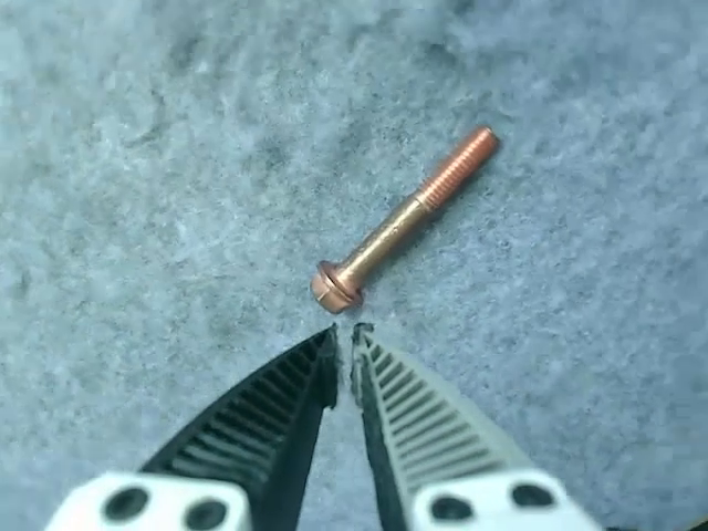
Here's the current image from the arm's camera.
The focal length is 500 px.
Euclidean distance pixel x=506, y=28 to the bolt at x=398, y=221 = 6 centimetres
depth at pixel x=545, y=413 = 18 centimetres
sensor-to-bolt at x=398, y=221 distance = 16 centimetres
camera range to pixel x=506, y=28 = 14 centimetres
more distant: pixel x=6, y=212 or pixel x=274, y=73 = pixel x=6, y=212
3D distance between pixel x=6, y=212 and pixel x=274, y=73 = 11 centimetres
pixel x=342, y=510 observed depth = 20 centimetres
